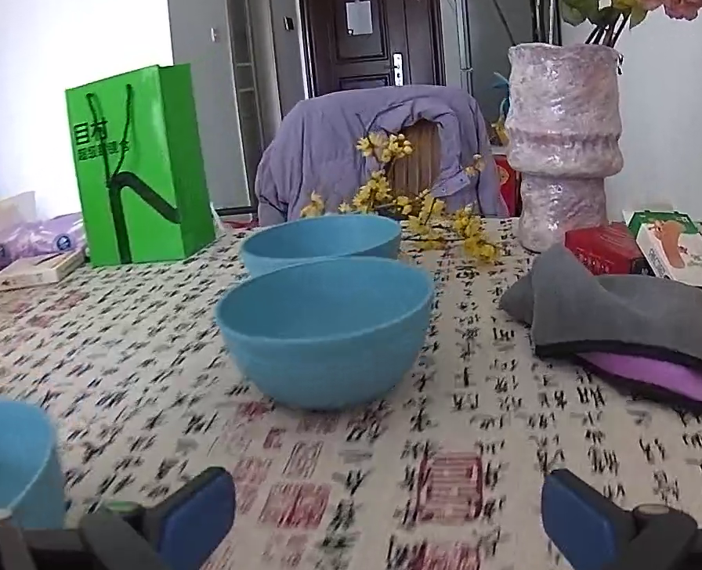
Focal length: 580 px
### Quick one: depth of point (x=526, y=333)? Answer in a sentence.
The depth is 0.449m.

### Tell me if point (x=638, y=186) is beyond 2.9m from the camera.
no

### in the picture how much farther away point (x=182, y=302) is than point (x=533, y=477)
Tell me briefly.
Around 0.321m deeper.

